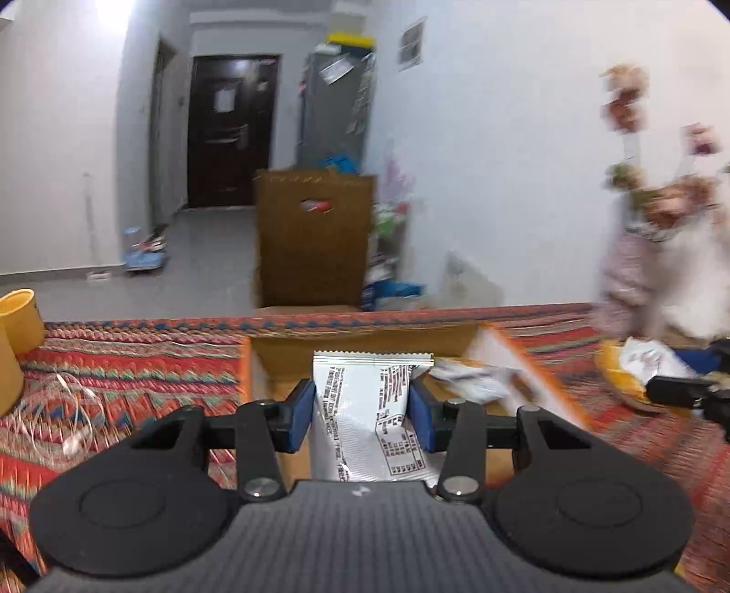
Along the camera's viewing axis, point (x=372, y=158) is 2.58m out.
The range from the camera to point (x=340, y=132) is 2.63m.
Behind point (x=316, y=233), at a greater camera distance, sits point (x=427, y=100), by 0.57m.
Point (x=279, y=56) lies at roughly 3.45m from the camera.
